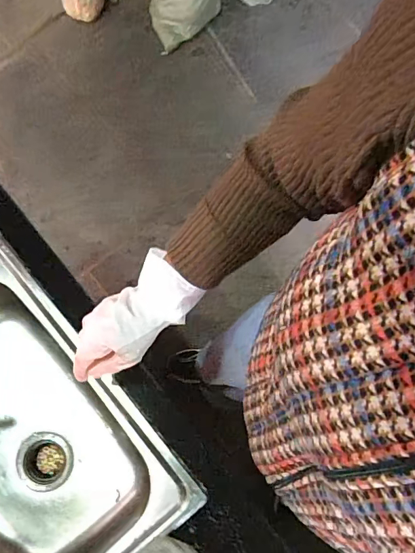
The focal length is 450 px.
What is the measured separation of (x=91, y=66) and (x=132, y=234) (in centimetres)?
71.4

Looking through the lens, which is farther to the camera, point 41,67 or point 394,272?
point 41,67

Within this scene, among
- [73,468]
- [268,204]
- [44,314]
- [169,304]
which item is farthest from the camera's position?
[73,468]

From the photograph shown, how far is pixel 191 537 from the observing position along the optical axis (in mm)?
625

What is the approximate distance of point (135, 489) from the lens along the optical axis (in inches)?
30.54

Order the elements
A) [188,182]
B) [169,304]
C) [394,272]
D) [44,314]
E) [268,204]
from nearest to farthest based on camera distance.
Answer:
1. [394,272]
2. [268,204]
3. [169,304]
4. [44,314]
5. [188,182]

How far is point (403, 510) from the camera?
0.850ft

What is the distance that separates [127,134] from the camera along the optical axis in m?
1.738

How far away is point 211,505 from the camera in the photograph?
2.122ft

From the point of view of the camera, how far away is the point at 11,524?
756 mm

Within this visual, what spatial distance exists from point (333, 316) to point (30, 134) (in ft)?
5.310

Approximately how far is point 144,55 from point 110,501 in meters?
1.611

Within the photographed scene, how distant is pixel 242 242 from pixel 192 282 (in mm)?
70

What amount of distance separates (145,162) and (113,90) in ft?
1.015

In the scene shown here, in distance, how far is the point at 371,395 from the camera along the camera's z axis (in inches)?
10.39

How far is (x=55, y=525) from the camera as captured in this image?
76.2 centimetres

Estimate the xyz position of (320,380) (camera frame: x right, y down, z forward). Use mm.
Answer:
(72, 69, 294)

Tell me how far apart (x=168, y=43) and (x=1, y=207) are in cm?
125.2

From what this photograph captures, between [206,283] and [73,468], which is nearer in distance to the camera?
[206,283]

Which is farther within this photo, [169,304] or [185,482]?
[185,482]

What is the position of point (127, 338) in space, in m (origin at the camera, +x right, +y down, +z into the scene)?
(-0.095, 0.074, 0.507)

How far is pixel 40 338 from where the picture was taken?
86.8cm

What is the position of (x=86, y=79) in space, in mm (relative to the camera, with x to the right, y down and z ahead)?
(-472, -738, 1767)
